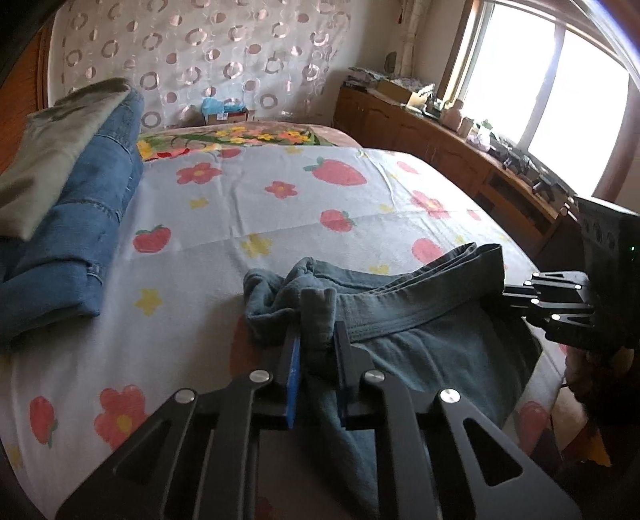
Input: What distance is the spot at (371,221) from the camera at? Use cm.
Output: About 24.7 cm from the camera.
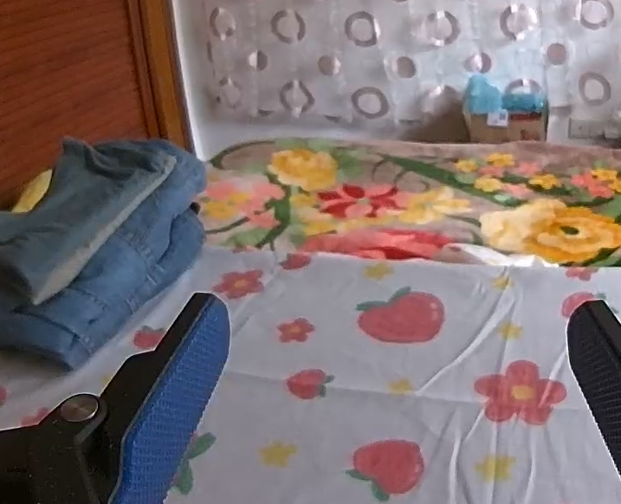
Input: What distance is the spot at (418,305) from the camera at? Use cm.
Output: About 48.9 cm from the camera.
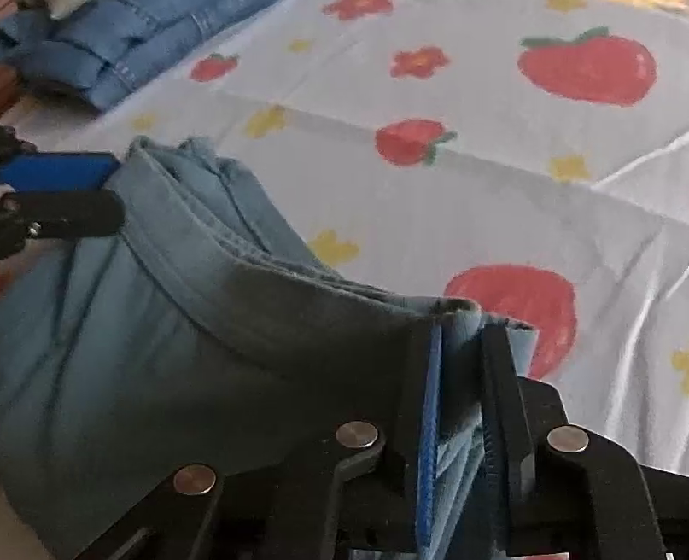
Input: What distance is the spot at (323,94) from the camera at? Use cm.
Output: About 27.7 cm from the camera.
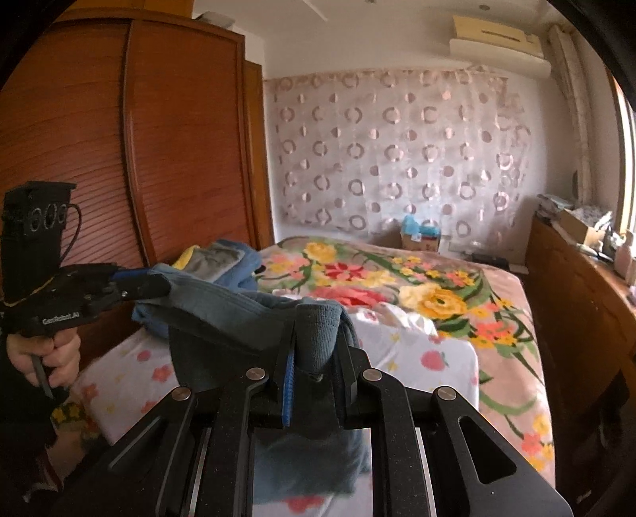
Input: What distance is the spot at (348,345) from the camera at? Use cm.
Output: About 10.2 cm from the camera.
